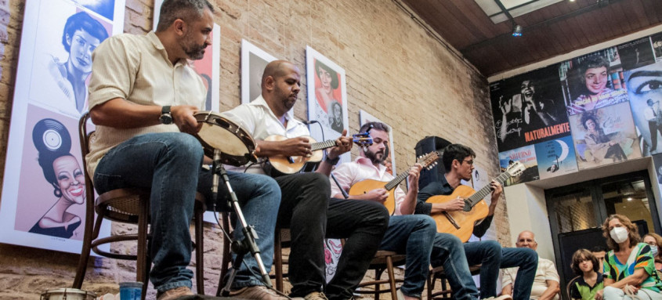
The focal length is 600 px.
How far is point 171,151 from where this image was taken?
2039 mm

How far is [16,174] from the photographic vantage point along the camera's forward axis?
2.80 meters

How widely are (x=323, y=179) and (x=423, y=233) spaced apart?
1.07m

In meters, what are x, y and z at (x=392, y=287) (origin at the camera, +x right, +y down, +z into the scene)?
(0.36, 0.82, 3.57)

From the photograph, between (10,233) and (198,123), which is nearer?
(198,123)

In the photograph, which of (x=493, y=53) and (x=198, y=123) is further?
(x=493, y=53)

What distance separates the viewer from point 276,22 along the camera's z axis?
4992 millimetres

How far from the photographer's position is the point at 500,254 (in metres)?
4.18

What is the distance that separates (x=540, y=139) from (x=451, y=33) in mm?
1948

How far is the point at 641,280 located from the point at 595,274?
135cm

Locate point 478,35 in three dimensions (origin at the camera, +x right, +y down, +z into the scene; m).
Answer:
(2.04, -1.58, 8.30)

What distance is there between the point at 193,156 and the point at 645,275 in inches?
194

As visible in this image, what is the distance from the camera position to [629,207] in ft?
28.1

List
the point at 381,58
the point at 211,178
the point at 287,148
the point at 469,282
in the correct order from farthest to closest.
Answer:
the point at 381,58 → the point at 469,282 → the point at 287,148 → the point at 211,178

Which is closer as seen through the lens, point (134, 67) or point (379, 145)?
point (134, 67)

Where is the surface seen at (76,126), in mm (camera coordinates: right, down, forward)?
(-1329, -123, 3133)

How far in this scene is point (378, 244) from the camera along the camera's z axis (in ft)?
9.54

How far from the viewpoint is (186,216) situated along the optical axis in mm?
2016

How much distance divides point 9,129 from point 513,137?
7269mm

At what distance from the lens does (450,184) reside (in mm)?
4582

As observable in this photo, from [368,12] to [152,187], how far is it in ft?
16.1

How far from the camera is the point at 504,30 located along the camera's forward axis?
323 inches

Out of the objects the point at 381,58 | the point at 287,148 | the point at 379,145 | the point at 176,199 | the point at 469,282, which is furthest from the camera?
the point at 381,58
